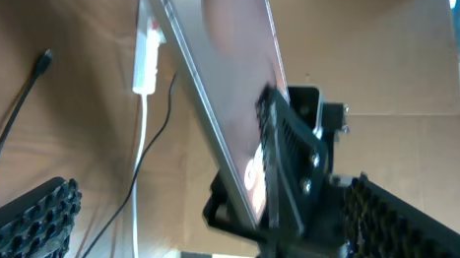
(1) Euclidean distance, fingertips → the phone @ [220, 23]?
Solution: About 73 mm.
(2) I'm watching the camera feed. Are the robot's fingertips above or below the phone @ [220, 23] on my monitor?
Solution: Below.
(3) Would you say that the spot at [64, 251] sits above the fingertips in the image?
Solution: No.
